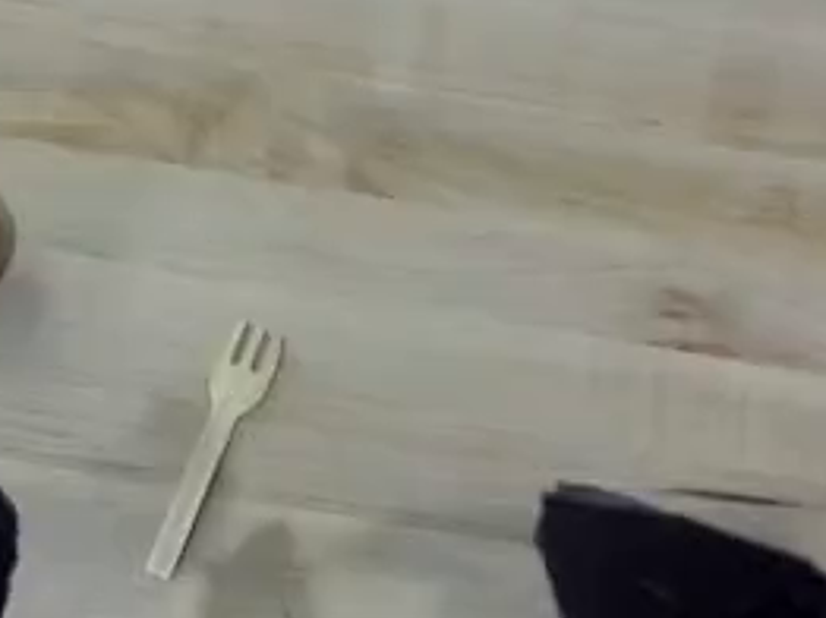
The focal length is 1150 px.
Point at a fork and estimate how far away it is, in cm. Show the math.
Location: (244, 370)
Opposite edges: (146, 568), (264, 331)
Size in pixels = √((264 - 146)² + (568 - 331)²) = 265 px
Physical size ≈ 11.0 cm
Depth = focal length · physical size / size in pixels = 1150 · 11.0 / 265 = 47.7 cm
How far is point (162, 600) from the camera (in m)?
0.475
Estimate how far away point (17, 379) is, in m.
0.485
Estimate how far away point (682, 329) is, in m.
0.484
